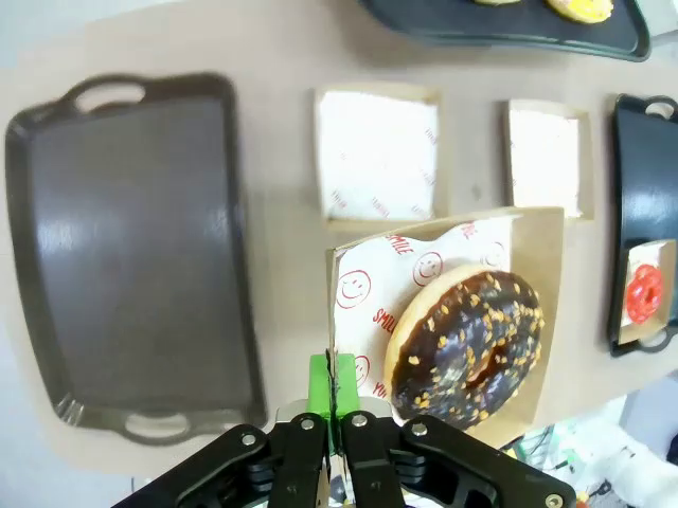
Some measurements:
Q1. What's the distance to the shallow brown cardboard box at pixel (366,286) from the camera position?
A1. About 0.15 m from the camera.

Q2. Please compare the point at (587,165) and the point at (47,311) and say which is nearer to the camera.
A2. The closer one is the point at (47,311).

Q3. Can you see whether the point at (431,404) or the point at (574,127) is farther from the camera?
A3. the point at (574,127)

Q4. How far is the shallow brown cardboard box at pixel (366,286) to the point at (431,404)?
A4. The distance is about 0.06 m.

